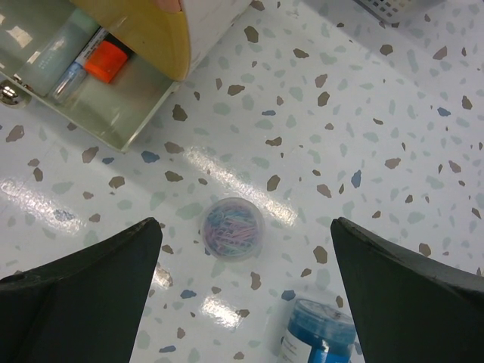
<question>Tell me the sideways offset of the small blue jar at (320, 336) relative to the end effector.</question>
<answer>Just about 67 millimeters to the right.</answer>
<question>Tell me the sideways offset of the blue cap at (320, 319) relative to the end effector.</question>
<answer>Just about 69 millimeters to the right.</answer>
